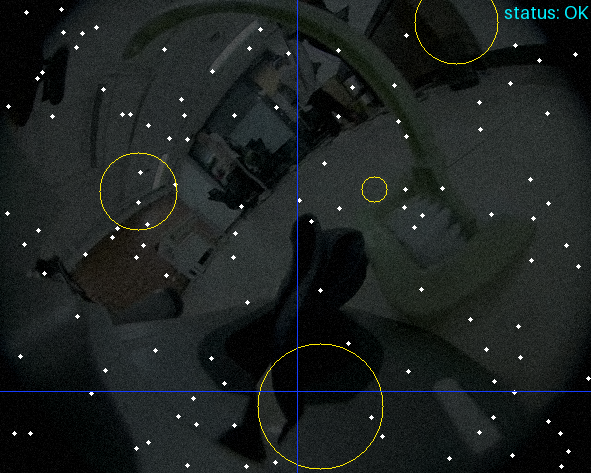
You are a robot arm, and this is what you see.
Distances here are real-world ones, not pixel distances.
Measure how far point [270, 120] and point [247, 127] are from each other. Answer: about 60 cm
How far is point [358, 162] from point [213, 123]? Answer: about 410 cm
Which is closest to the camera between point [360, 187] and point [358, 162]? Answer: point [360, 187]
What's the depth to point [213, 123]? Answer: about 273 cm
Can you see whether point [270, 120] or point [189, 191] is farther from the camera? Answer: point [189, 191]
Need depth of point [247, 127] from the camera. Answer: about 280 cm
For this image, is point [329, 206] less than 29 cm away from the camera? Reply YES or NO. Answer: NO
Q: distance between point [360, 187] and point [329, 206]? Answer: about 10 cm
